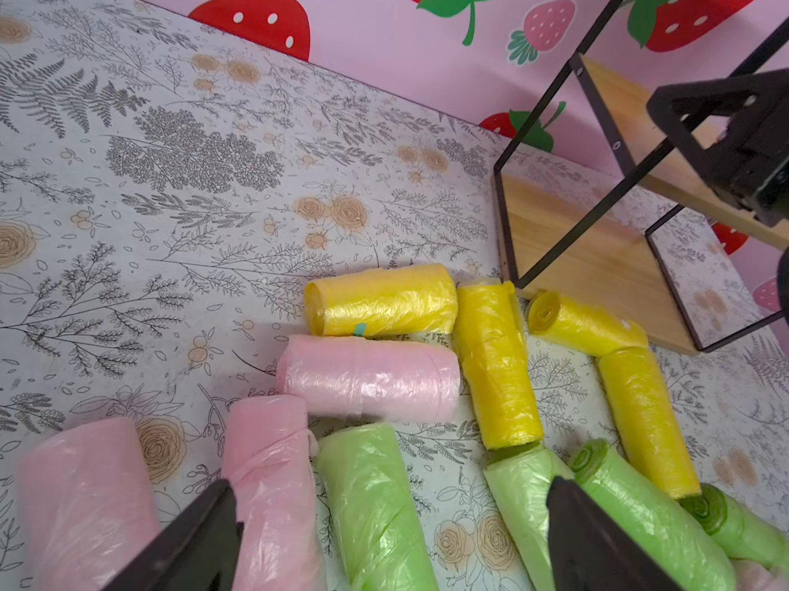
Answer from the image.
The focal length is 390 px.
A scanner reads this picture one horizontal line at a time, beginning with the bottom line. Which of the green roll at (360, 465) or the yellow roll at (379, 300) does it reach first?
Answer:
The green roll.
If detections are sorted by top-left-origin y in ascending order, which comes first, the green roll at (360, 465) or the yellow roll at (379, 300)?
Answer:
The yellow roll.
